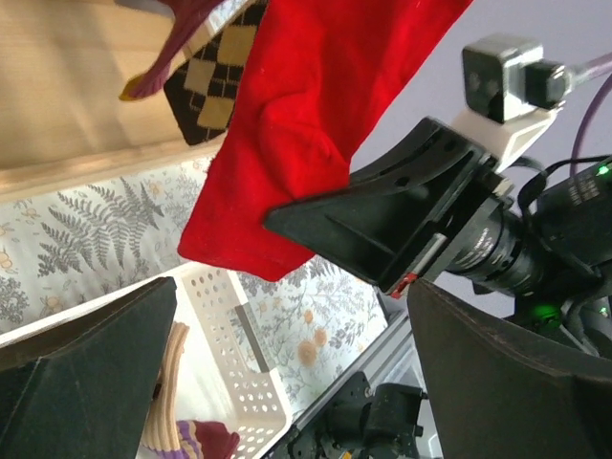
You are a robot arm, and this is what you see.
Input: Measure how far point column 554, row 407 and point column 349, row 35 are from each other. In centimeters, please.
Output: 17.7
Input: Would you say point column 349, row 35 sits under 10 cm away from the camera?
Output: No.
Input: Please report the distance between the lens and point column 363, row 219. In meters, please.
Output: 0.244
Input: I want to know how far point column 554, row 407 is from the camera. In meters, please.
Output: 0.066
